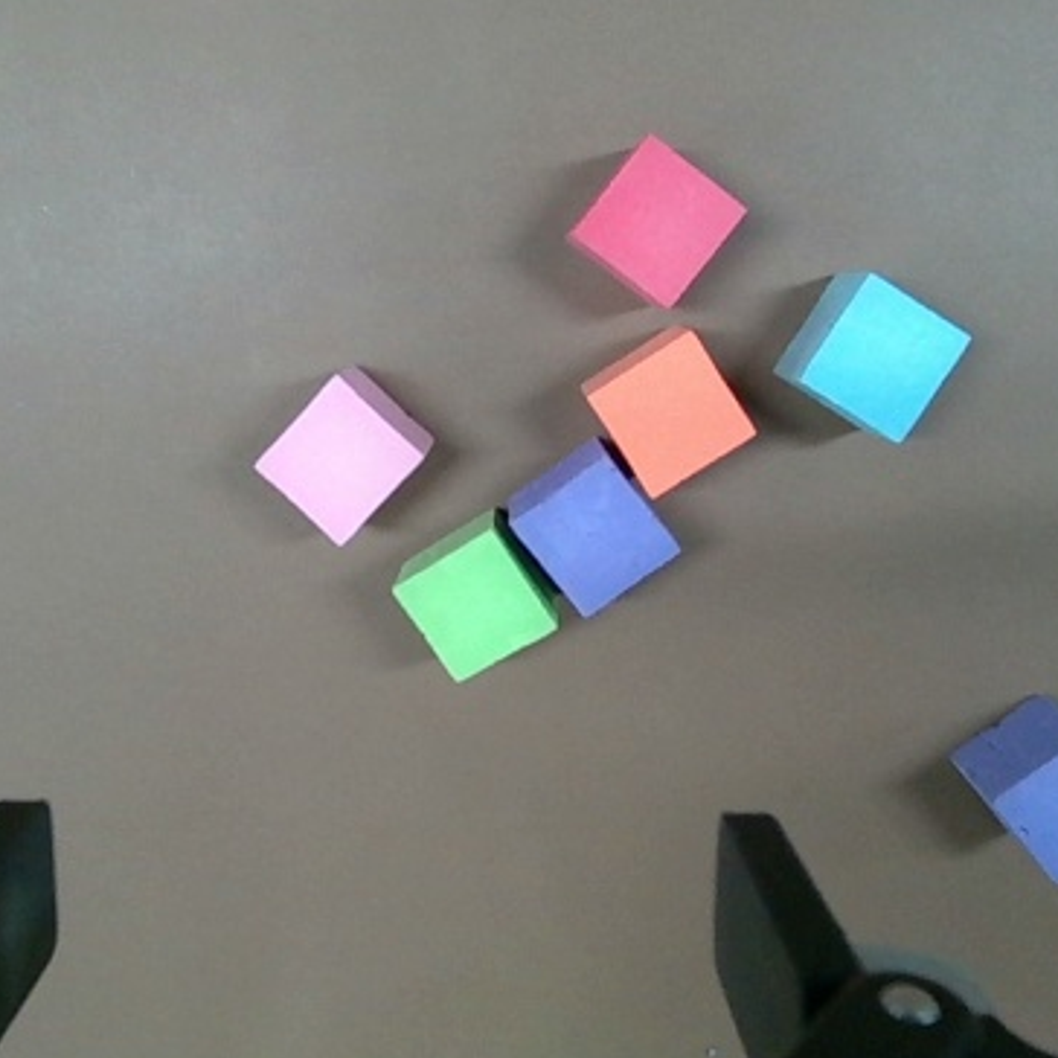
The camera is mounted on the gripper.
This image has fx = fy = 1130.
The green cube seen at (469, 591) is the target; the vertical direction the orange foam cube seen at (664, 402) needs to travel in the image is down.
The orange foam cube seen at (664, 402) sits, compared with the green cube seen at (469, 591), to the right in the photo.
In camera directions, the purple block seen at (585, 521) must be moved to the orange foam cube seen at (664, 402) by 0.036 m right, 0.058 m up and 0.012 m back.
